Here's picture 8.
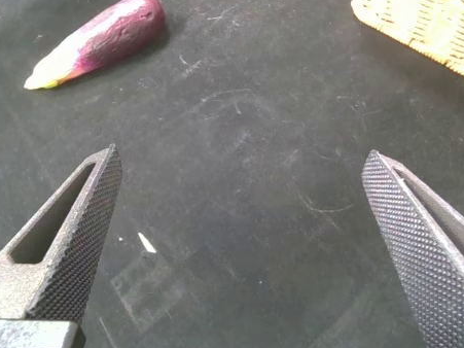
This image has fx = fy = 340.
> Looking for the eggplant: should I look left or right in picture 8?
left
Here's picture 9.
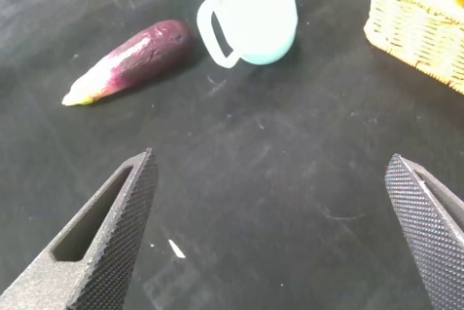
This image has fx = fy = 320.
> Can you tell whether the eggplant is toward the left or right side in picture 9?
left
